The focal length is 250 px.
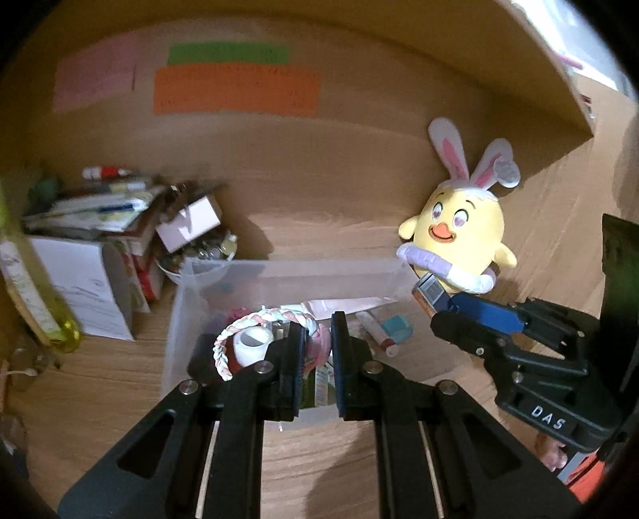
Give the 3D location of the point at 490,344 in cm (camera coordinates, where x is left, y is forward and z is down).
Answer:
(-9.2, 10.3, 4.6)

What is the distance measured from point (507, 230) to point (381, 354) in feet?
0.992

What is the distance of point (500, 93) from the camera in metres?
0.260

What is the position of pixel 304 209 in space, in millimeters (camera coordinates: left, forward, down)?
(22, 358, -73)

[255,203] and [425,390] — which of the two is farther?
[255,203]

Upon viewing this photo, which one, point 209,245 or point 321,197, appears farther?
point 321,197

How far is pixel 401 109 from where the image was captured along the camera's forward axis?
0.293 m

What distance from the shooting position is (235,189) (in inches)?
12.03

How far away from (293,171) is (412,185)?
0.668 feet

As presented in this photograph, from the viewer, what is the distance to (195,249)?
0.854 ft

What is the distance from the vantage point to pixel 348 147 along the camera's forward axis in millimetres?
315

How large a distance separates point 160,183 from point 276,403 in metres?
0.311

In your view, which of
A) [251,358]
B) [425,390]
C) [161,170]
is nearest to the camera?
[425,390]

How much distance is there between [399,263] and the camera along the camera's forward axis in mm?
296

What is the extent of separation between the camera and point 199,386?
0.066 meters

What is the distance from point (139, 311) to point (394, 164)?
414 mm

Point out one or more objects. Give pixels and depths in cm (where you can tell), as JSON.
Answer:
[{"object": "white tape roll", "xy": [253, 345], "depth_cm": 20.4}, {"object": "teal roll", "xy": [397, 327], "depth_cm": 26.1}, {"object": "wooden tabletop", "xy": [100, 383]}, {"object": "marker", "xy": [376, 333], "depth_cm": 25.6}, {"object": "yellow chick plush", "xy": [459, 236], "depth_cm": 30.4}, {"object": "clear bin", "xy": [188, 288]}]

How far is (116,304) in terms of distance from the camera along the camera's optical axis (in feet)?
0.575
